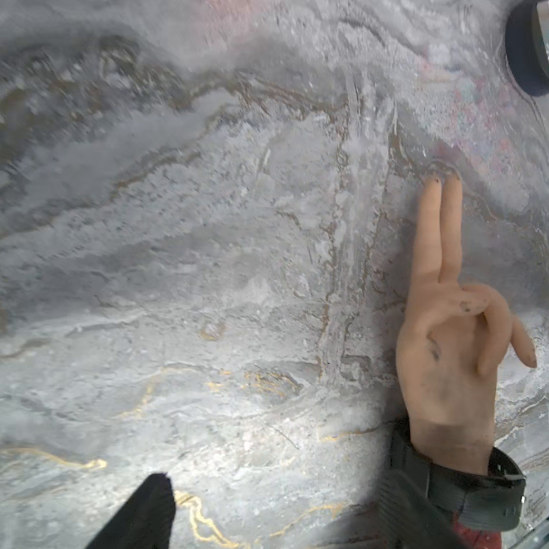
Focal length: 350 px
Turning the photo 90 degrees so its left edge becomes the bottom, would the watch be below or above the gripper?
Above.

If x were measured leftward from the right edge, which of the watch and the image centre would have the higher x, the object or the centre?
The centre.

